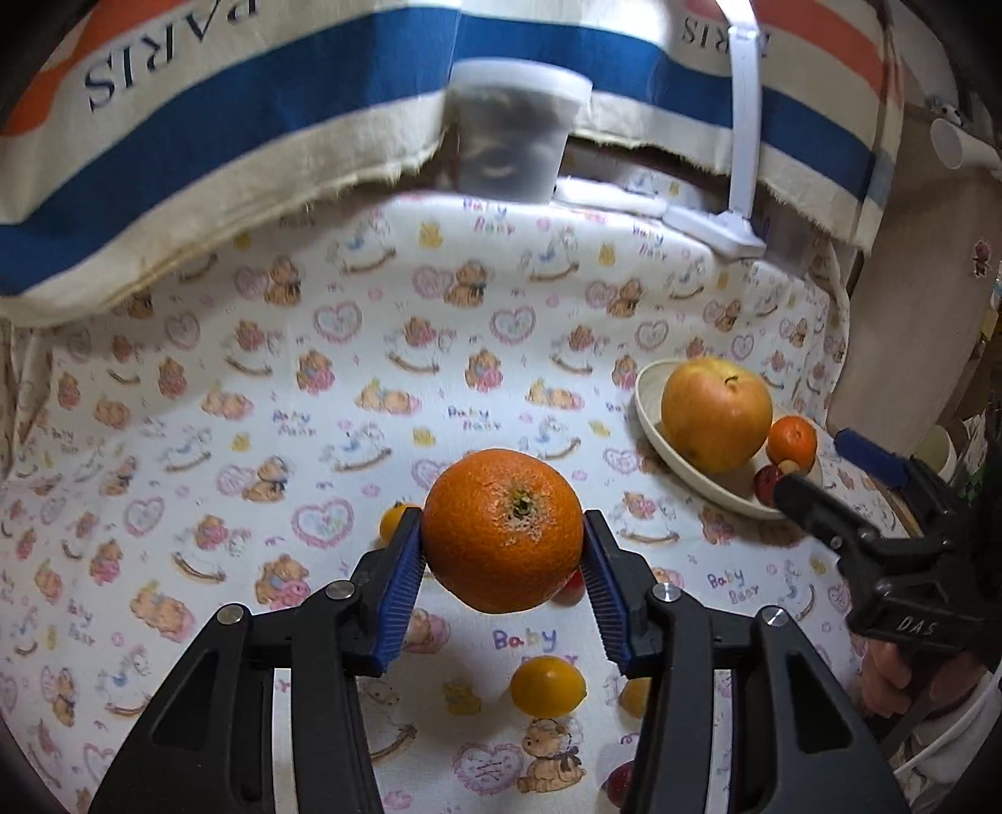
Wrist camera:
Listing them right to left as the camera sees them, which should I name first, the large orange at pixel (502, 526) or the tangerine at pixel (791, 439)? the tangerine
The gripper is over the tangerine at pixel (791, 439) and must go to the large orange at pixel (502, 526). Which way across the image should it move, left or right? left
